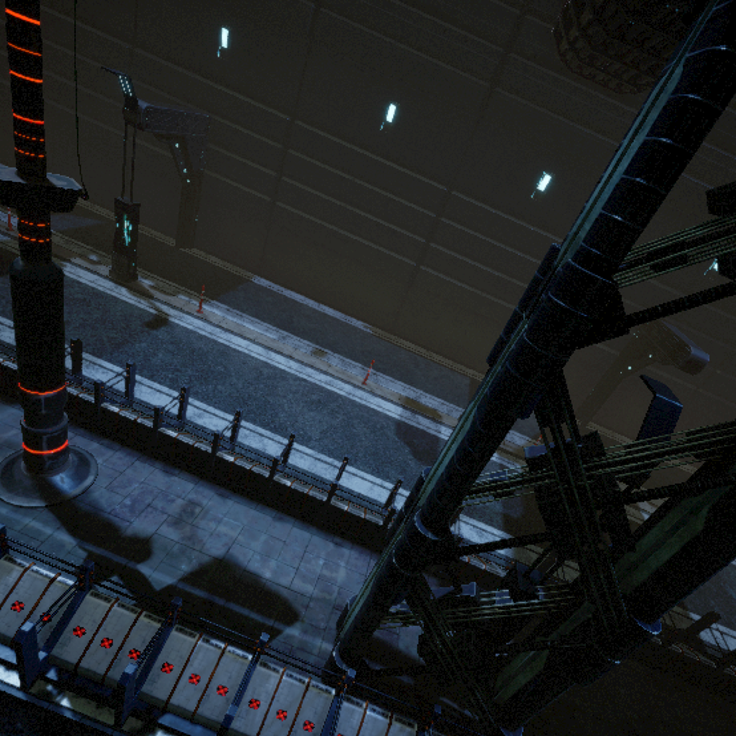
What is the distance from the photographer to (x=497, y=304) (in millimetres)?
16338

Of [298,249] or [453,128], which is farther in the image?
[298,249]

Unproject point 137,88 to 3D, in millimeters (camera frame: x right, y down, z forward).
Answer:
(-8163, -9928, 16094)

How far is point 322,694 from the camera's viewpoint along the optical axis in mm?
5468

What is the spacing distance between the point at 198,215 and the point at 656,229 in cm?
1710

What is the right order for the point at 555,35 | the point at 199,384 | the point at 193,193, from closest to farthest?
1. the point at 199,384
2. the point at 555,35
3. the point at 193,193

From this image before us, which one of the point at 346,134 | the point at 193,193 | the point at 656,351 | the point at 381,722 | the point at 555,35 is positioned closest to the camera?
the point at 381,722

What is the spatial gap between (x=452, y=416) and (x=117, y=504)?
9.73 m

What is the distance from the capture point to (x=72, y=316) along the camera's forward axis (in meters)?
11.7

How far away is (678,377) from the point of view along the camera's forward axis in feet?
52.9

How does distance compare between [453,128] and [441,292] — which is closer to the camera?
[453,128]

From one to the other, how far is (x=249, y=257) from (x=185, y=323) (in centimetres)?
583

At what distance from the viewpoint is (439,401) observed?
14.5 metres

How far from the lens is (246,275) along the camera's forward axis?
17782 mm

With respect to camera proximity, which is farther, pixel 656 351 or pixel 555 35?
pixel 656 351

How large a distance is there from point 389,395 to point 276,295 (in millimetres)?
6660

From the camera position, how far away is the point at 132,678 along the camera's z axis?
4.67m

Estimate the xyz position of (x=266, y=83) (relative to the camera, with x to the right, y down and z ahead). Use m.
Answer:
(-3.43, -9.72, 15.23)

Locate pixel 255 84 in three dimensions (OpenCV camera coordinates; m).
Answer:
(-3.81, -9.73, 15.33)

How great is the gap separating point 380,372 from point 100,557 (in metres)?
9.73

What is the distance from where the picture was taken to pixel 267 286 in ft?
57.9

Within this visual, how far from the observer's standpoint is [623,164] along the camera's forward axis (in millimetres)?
3059

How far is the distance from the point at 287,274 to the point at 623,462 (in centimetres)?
1557
